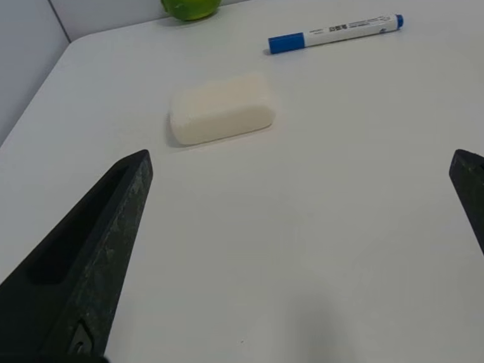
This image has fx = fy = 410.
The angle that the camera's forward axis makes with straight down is 49°.
